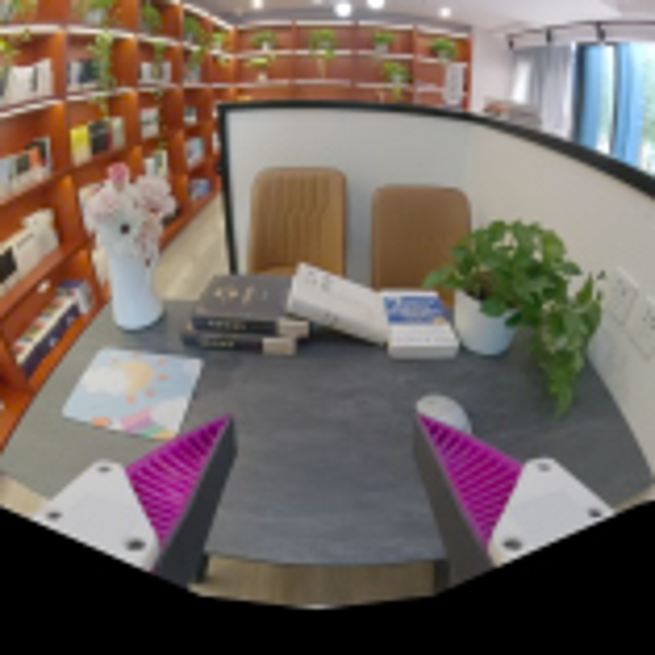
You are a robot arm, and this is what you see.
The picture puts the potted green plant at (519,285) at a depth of 54 centimetres.
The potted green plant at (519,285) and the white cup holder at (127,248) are 71 centimetres apart.
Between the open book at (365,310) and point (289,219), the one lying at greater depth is point (289,219).
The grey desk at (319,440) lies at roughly 56 centimetres from the camera.
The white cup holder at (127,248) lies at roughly 61 centimetres from the camera.
